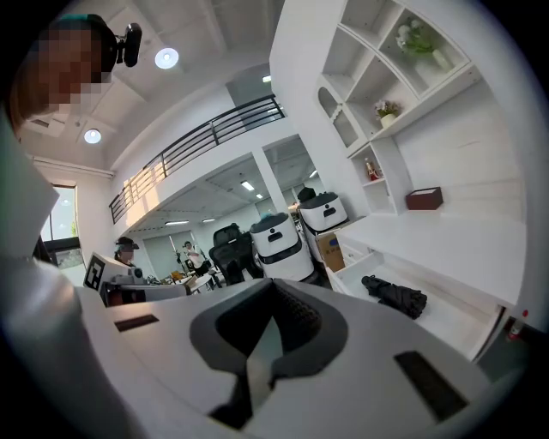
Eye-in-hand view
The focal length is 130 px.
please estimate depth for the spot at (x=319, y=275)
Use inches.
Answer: Roughly 58.5 in.
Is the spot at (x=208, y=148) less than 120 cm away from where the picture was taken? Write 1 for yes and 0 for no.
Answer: 0
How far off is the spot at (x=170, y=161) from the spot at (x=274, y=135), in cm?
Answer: Roughly 261.7 cm.
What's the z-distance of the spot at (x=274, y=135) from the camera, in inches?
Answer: Roughly 90.8 in.
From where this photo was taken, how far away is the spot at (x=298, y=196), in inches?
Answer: Roughly 74.7 in.
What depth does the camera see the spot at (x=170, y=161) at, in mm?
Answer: Roughly 2546 mm.
